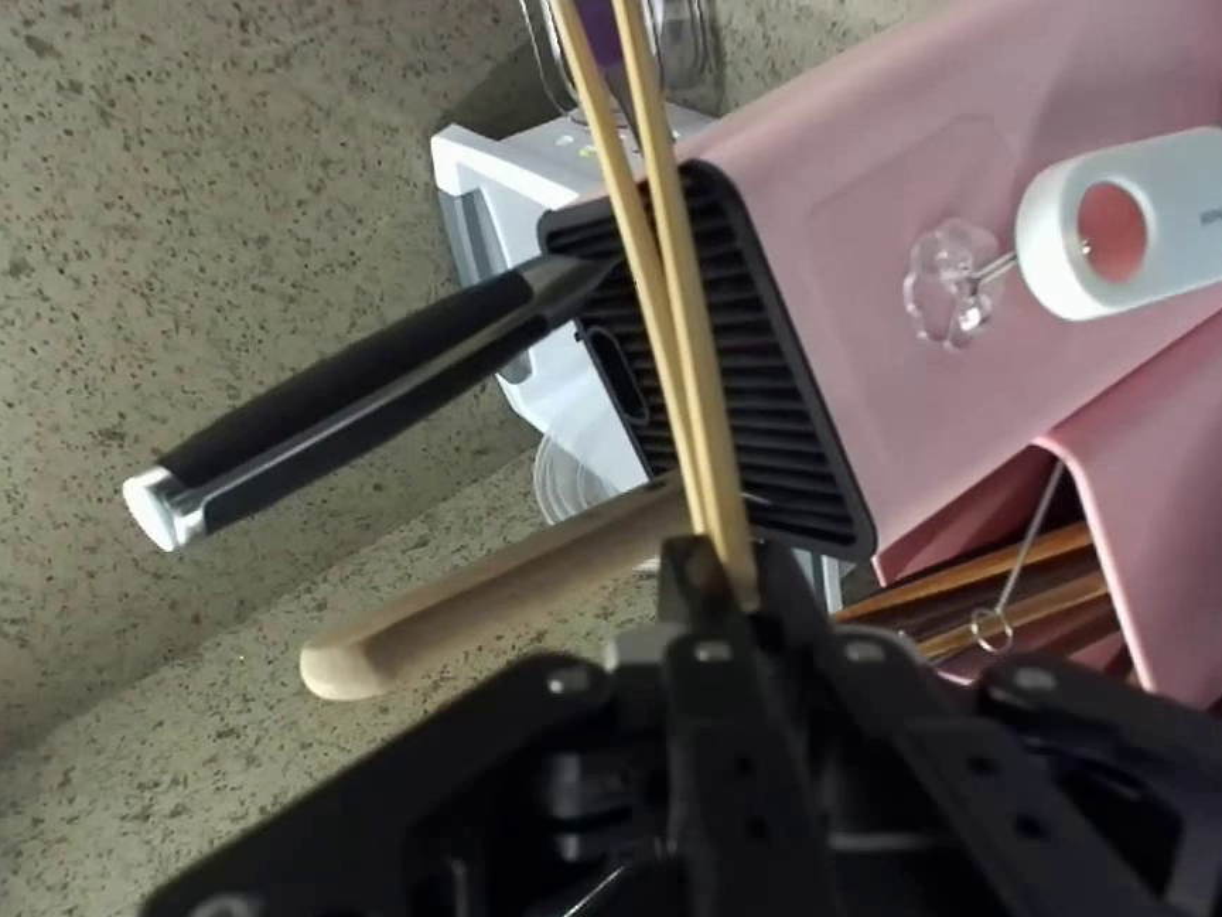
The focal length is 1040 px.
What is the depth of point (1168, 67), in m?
0.22
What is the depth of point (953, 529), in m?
0.29
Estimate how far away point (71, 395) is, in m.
0.57
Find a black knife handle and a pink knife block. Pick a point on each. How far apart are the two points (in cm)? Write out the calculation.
Black knife handle: pixel (359, 405), depth ≈ 21.6 cm
Pink knife block: pixel (903, 231), depth ≈ 21.3 cm
Gap in the image plane ≈ 11.8 cm
Depth gap = 21.6 - 21.3 = 0.3 cm
Total distance = √(gap in the image plane² + depth gap²) = √(11.8² + 0.3²) = 11.8 cm
